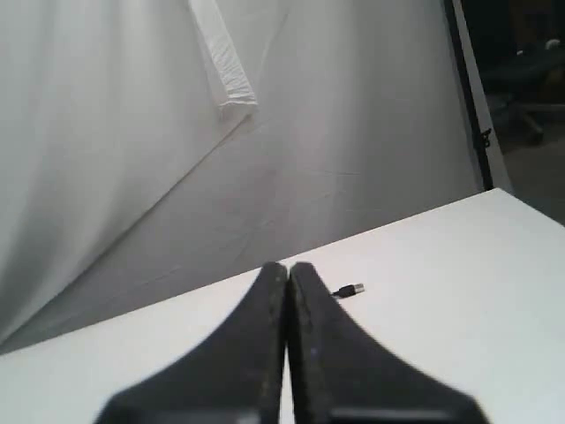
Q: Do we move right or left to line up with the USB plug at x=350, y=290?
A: Right.
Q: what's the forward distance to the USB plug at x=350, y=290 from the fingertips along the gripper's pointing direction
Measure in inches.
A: Around 13.9 inches.
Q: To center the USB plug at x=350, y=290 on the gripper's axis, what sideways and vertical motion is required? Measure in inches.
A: 3.4 inches to the right / 8.7 inches down.
